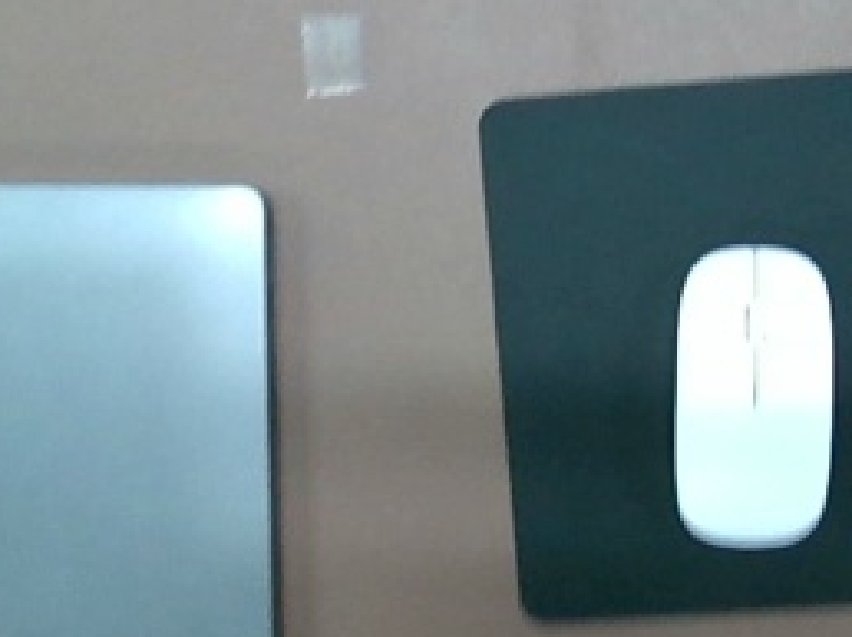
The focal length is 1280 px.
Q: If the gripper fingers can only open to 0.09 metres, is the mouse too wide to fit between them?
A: no
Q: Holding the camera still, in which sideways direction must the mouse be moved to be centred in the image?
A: left
